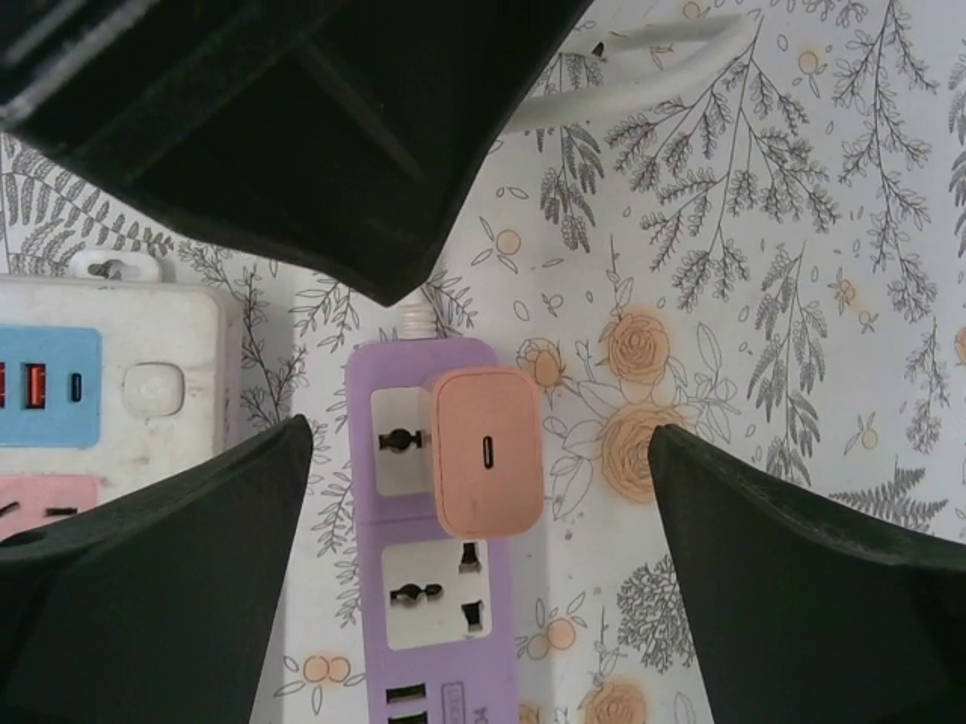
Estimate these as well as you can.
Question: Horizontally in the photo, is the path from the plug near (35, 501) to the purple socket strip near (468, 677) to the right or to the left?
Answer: Right.

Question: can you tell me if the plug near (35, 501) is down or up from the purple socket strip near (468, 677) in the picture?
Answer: Up.

